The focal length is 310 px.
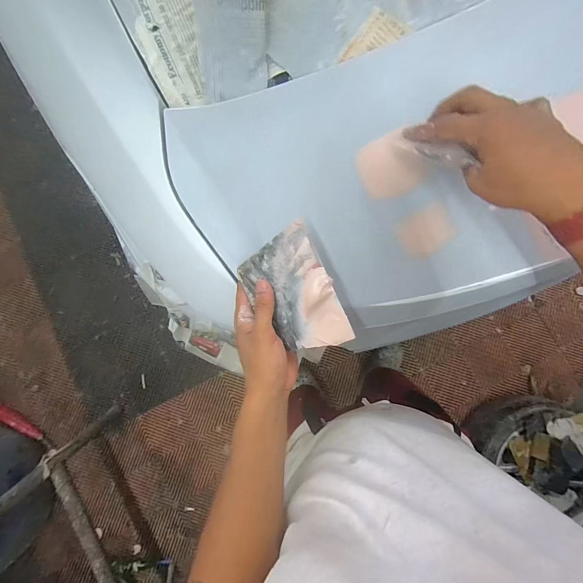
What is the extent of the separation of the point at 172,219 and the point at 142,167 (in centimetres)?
7.6

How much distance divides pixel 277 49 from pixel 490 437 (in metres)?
1.435

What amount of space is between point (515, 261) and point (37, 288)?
5.828 feet

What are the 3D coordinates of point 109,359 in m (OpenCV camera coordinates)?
(-0.815, 0.303, 1.403)

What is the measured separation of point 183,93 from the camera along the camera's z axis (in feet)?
1.325

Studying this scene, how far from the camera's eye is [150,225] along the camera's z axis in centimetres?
43.9

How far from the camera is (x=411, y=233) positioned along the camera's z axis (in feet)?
1.309

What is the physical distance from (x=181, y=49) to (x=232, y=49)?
6.5 cm

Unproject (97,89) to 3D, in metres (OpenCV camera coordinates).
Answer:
(-0.243, -0.254, 0.392)

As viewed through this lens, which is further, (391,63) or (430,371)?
(430,371)

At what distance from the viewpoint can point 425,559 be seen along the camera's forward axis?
221 millimetres

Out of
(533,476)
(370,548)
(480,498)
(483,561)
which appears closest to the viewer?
(483,561)

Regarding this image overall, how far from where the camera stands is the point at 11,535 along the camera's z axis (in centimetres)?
103.6

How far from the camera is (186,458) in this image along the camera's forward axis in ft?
4.426

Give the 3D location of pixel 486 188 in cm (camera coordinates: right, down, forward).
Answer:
(18.9, -10.0, 30.3)

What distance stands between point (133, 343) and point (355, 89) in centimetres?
135.3

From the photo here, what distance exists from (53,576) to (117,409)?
70.1 cm

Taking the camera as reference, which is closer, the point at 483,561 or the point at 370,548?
the point at 483,561

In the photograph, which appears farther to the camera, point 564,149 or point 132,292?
point 132,292

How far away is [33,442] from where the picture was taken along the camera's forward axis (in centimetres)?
130.0

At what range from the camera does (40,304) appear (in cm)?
144.1

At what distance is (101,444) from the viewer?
1320 mm

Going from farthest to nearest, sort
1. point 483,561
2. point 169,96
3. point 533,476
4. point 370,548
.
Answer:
point 533,476 → point 169,96 → point 370,548 → point 483,561
